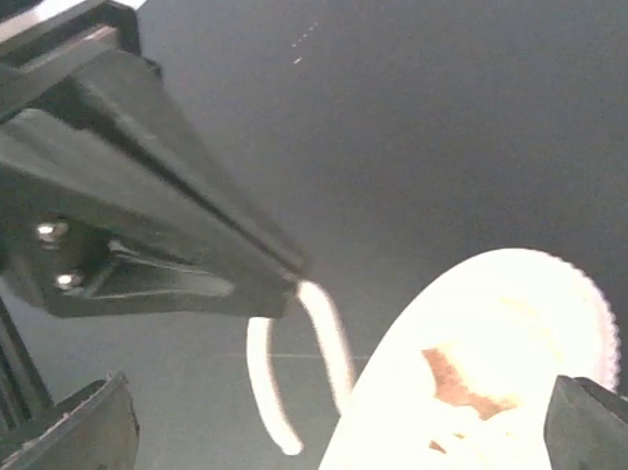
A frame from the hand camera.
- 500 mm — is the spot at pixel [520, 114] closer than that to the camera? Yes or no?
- Yes
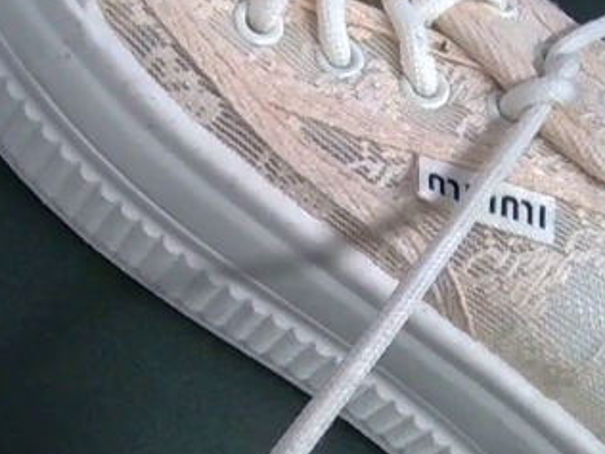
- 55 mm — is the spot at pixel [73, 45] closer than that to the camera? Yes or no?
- No
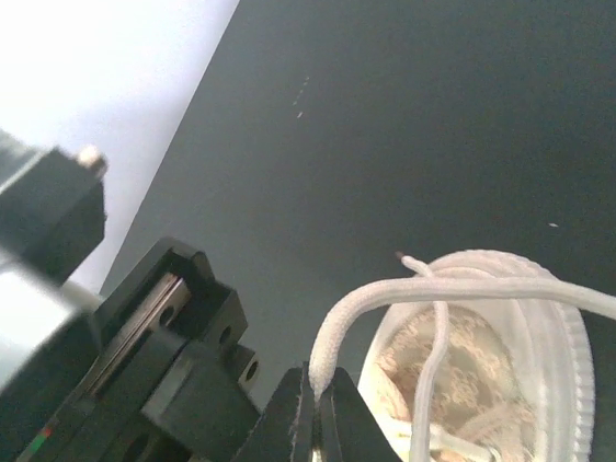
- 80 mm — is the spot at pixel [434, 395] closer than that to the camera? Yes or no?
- No
